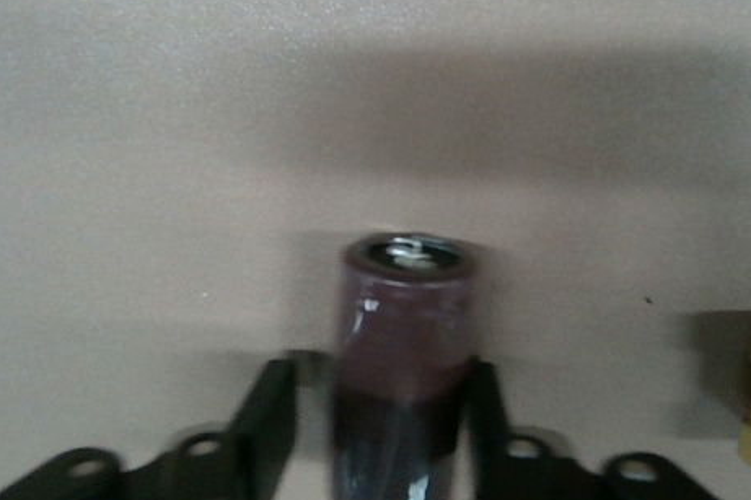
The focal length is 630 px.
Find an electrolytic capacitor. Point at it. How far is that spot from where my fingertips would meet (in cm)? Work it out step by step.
Where the fingertips would meet: at (377, 418), depth ~ 16.4 cm
Electrolytic capacitor: at (406, 331), depth ~ 13.2 cm
Forward = object depth - fingertip depth = 13.2 - 16.4 = -3.2 cm
Right of the fingertips ~ 0.8 cm
Down from the fingertips ~ -3.0 cm
Distance = sqrt(forward**2 + right**2 + down**2) = sqrt((-3.2)**2 + 0.8**2 + (-3.0)**2) = 4.5 cm
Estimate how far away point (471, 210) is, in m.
0.151
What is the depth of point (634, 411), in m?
0.159
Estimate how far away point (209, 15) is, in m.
0.146
